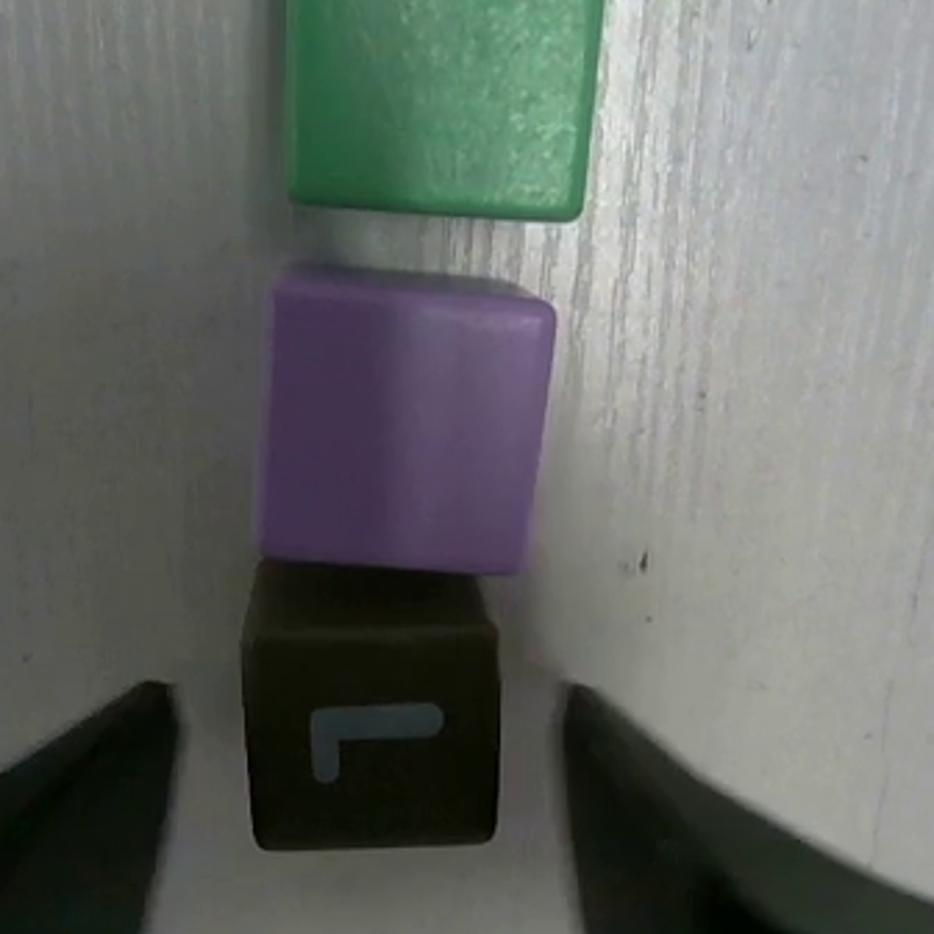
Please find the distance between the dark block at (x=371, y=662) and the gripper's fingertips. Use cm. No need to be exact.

About 3 centimetres.

